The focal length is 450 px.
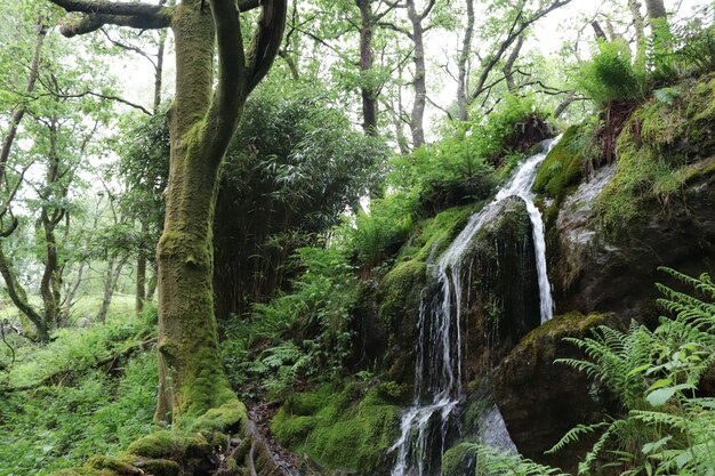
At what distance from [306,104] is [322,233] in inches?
119

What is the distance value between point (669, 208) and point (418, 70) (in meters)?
10.8

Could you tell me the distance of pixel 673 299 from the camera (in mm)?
3660

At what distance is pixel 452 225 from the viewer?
605cm

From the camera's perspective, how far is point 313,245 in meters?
8.77

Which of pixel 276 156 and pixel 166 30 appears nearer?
pixel 276 156

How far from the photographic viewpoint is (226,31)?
15.0 ft

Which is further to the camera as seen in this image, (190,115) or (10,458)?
(190,115)

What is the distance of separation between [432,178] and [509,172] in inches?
45.8

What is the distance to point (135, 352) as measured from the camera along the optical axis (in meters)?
8.71

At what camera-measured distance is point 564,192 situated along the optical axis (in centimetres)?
524

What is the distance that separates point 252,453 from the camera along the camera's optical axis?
159 inches

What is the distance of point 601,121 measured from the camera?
5.28m

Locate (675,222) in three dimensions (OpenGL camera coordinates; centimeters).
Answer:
(279, 14, -396)

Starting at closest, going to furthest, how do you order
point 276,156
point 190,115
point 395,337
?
point 395,337, point 190,115, point 276,156

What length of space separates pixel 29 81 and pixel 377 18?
10.2m

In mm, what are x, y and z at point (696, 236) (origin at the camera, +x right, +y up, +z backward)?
(2902, 10, -3865)

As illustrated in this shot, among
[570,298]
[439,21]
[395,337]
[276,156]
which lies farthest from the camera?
[439,21]

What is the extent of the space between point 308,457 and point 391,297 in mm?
2019

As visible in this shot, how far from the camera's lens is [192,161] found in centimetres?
604

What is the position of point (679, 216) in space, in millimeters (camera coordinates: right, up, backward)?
(2810, 190, -3941)

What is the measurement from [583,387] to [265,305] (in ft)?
18.2

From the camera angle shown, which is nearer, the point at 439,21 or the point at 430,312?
the point at 430,312
